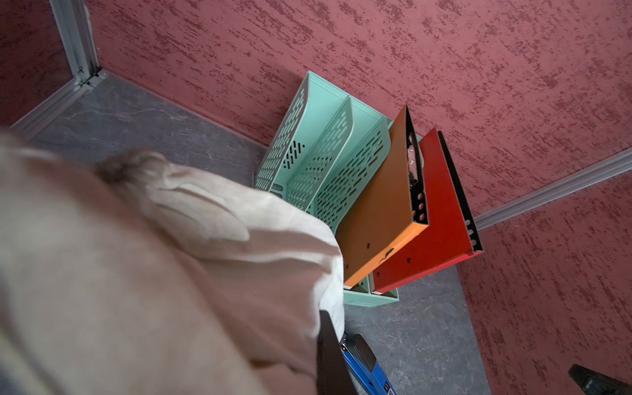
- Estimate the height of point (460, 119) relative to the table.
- Its height is 31.3 cm.
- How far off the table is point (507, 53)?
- It's 43.9 cm up.
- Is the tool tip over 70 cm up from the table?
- nope
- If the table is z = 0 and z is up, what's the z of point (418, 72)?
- Its height is 33.2 cm.
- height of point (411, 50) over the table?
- Its height is 35.2 cm.
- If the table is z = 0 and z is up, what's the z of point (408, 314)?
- It's 0.0 cm up.
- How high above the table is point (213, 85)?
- Its height is 7.6 cm.
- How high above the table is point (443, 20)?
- It's 41.0 cm up.
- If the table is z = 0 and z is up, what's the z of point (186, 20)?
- It's 17.3 cm up.
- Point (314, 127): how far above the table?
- Its height is 18.9 cm.
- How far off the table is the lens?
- It's 44.0 cm up.
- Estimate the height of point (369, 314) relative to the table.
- Its height is 0.0 cm.
